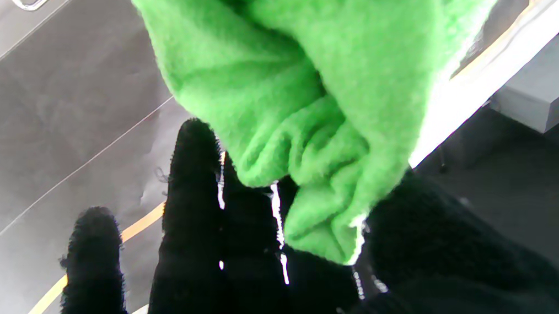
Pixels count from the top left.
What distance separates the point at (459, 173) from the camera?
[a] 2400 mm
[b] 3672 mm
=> [a] 2400 mm
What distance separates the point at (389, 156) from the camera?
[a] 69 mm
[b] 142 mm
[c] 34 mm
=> [a] 69 mm
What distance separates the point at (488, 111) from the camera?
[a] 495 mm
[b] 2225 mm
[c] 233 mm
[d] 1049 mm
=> [b] 2225 mm
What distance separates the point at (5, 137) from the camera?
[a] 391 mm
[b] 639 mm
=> [a] 391 mm
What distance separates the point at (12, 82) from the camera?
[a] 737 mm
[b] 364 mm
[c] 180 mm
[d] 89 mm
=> [b] 364 mm
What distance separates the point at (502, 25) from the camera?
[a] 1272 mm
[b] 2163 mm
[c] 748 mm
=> [c] 748 mm
